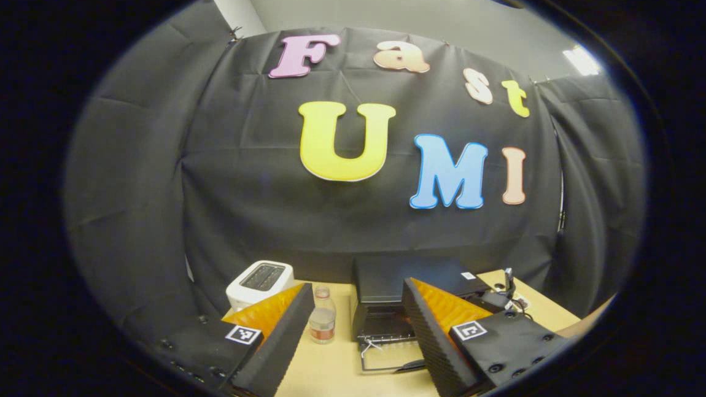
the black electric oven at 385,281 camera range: 45 centimeters
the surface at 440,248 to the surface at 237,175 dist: 87 centimeters
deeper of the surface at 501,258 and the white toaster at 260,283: the surface at 501,258
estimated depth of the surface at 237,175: 64 centimeters
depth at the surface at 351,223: 70 centimeters
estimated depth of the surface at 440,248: 74 centimeters
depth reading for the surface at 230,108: 61 centimeters
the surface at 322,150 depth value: 66 centimeters
